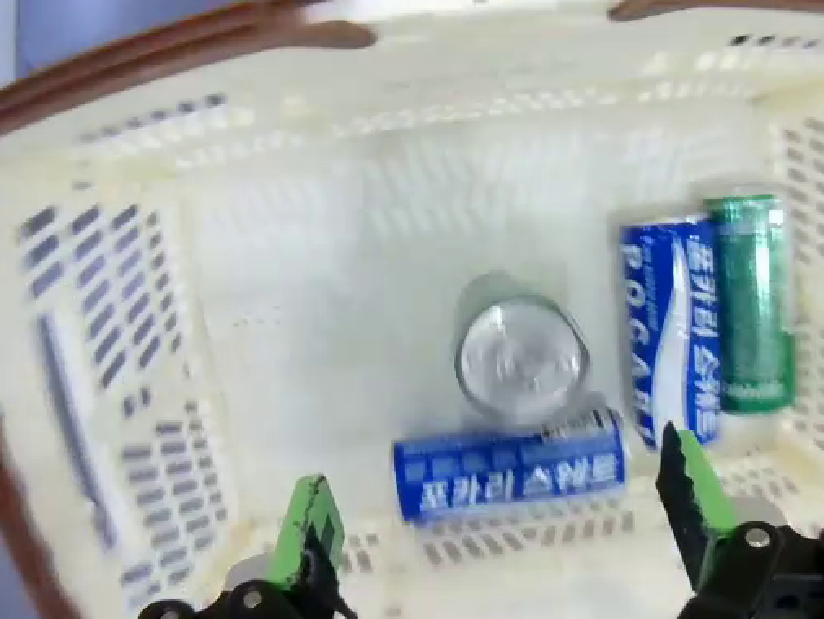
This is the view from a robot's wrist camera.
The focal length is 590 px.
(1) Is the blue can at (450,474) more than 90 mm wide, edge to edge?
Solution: No.
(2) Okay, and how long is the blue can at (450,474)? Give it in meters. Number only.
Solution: 0.128
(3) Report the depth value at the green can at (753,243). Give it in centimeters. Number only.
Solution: 29.8
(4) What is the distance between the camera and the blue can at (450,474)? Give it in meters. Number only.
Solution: 0.317
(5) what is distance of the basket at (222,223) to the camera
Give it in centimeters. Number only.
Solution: 33.4
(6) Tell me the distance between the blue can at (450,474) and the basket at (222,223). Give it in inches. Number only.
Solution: 7.9
